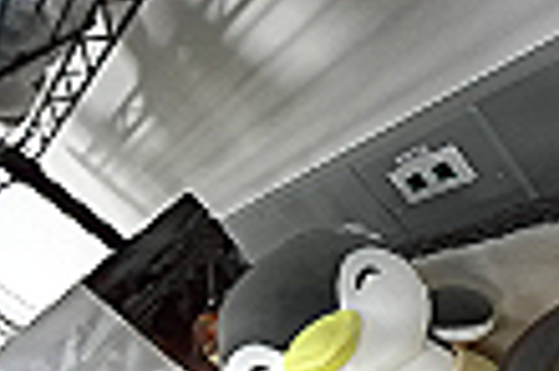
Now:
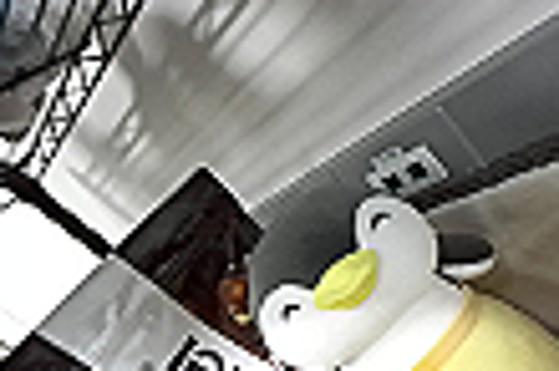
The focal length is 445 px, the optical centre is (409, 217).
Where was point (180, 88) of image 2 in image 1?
[189, 70]
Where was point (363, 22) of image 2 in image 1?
[392, 11]
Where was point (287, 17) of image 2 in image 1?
[308, 1]
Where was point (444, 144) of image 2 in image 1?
[475, 146]
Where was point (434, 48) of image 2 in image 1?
[468, 41]
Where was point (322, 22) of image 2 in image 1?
[347, 9]
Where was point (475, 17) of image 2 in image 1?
[515, 11]
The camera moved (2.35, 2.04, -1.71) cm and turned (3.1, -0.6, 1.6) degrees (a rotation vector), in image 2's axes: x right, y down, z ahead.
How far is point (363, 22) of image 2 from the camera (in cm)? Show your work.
In image 1: (392, 11)
Lens distortion: small
With the camera's turn undone = (392, 11) rotated by (-3.1, 0.6, -1.6) degrees = (392, 40)
Shift in x = 392 − 363 = 29 px
Pixels from centre = 392 − 409 = -17 px
Depth = (focal length × move right − pixels from centre × move ahead) ÷ shift = (445 × 2.35 − (-17) × (-1.71)) ÷ 29 = (1045.75 − 29.07) ÷ 29 = 1016.68 ÷ 29 = 35.1 cm
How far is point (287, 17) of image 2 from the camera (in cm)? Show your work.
In image 1: (308, 1)
Lens distortion: small
With the camera's turn undone = (308, 1) rotated by (-3.1, 0.6, -1.6) degrees = (310, 33)
Shift in x = 310 − 287 = 23 px
Pixels from centre = 310 − 409 = -99 px
Depth = (focal length × move right − pixels from centre × move ahead) ÷ shift = (445 × 2.35 − (-99) × (-1.71)) ÷ 23 = (1045.75 − 169.29) ÷ 23 = 876.46 ÷ 23 = 38.1 cm
